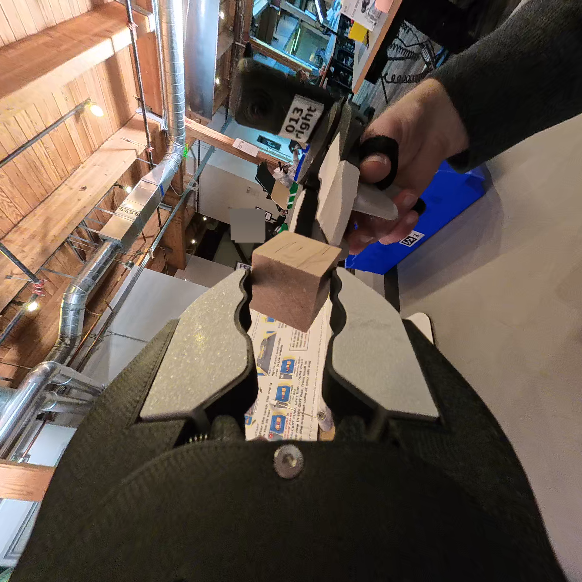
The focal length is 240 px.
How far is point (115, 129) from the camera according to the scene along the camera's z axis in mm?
3593

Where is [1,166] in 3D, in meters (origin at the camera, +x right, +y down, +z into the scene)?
(-2.616, -1.125, 2.208)

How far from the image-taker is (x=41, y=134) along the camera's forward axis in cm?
246.1

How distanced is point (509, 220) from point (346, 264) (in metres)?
0.310

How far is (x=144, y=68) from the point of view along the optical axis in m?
3.509

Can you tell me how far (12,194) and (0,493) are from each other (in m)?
2.605

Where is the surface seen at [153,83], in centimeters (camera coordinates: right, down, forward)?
(-206.0, -310.5, 365.9)

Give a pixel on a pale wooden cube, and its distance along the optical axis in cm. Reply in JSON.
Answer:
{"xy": [291, 283], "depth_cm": 12.5}

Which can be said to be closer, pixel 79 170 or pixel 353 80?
pixel 353 80

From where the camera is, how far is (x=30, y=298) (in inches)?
95.32

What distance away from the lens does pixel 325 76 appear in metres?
4.495

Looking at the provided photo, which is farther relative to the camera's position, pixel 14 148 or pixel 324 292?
pixel 14 148

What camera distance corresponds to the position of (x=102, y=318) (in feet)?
12.902

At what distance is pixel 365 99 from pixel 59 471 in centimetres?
553.4

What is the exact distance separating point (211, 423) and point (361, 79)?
190.2 centimetres

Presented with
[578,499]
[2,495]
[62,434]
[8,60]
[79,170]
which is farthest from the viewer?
[79,170]

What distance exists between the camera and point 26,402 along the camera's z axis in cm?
214.9

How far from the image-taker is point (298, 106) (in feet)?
0.698
